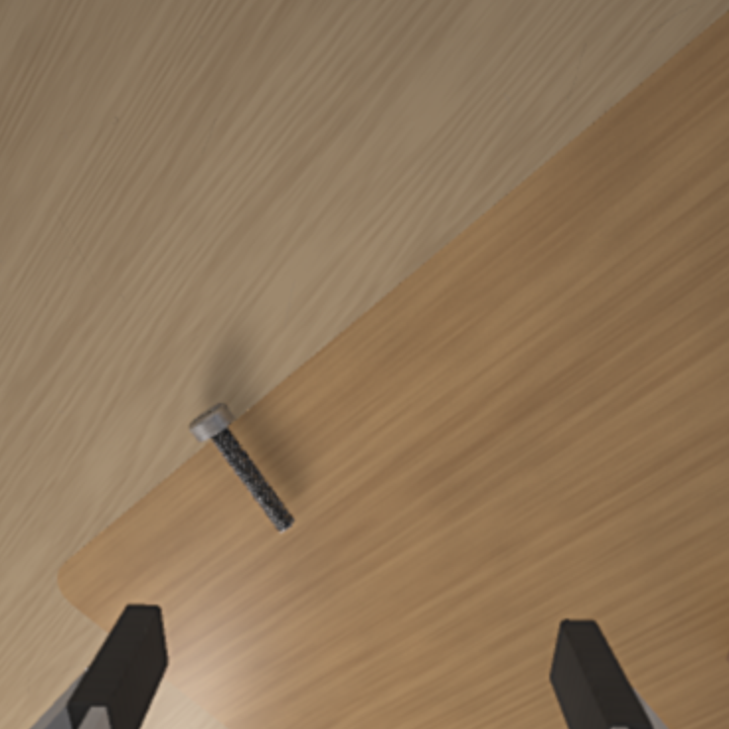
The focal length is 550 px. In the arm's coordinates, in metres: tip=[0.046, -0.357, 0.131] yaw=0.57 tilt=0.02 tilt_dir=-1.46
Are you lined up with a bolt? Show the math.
Bolt: at (240, 463)
Spot straight below the gripper: (364, 488)
Error right in the picture ≈ -0.044 m
Error up in the picture ≈ 0.015 m
Picture right, in the arm's axes = (cos(yaw), sin(yaw)) = (cos(0.57), sin(0.57)) = (0.842, 0.540)
Picture up, in the arm's axes = (-sin(yaw), cos(yaw)) = (-0.540, 0.842)
Move = error right × picture right + error up × picture up = -0.044 × (0.842, 0.540) + 0.015 × (-0.540, 0.842) = (-0.045, -0.011) m
New position = tip + move = (0.046, -0.357) + (-0.045, -0.011) = (0.001, -0.368) m
Length of the move = √((-0.045)² + (-0.011)²) = 0.046 m
Lined up (within 0.02 m)? 0.046 ≥ 0.02, so no
